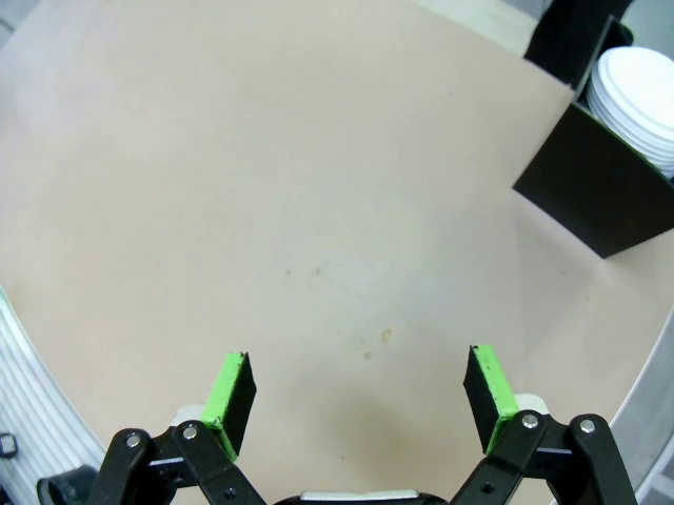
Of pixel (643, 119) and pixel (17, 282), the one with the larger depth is pixel (17, 282).
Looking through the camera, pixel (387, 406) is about 295 millimeters away.
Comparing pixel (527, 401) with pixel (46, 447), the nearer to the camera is pixel (527, 401).
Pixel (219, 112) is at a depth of 369 millimeters.
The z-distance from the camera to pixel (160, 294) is 342 millimeters.
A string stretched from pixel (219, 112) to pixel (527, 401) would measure 381 millimeters.
